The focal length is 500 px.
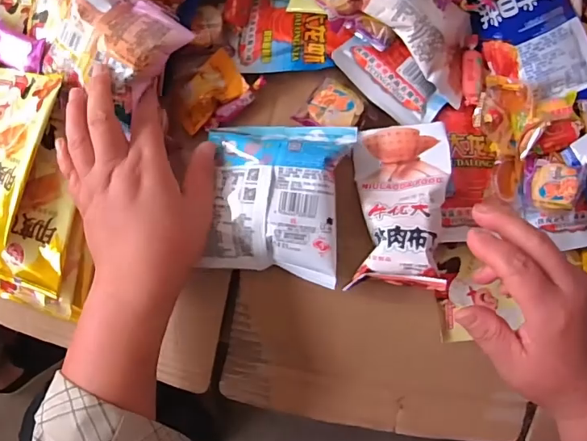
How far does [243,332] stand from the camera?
39.4cm

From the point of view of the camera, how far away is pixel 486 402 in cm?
39.1

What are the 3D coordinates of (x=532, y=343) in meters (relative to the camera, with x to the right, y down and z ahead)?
(0.150, 0.079, 0.278)

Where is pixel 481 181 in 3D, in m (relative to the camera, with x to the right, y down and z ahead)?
(0.155, -0.027, 0.385)

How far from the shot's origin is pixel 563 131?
0.378m

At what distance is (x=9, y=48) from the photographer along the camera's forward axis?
38.7 cm

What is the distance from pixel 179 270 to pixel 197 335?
3.68 inches

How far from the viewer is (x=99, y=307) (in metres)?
0.315

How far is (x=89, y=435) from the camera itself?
0.285 metres

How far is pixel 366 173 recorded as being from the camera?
390 millimetres

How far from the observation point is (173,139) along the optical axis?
396 mm

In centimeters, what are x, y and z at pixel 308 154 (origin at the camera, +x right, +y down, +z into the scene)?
(1.1, -4.7, 35.6)

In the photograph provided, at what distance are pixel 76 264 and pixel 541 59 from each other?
42.9 cm

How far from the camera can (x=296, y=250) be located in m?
0.354
